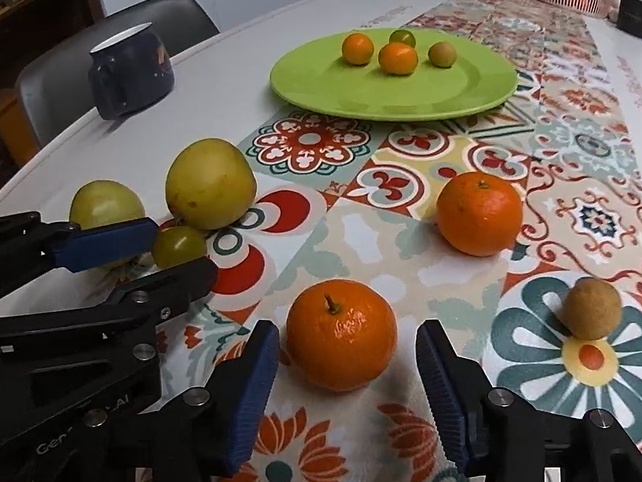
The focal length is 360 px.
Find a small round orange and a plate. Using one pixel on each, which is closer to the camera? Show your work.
Small round orange: pixel (340, 324), depth ≈ 11.1 cm
Plate: pixel (311, 77), depth ≈ 30.2 cm
Compare the depths: 11.1 < 30.2
Answer: small round orange
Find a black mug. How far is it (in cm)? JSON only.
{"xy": [131, 74], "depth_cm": 29.3}
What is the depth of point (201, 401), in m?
0.073
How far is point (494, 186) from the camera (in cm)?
14.9
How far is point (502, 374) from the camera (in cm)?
12.5
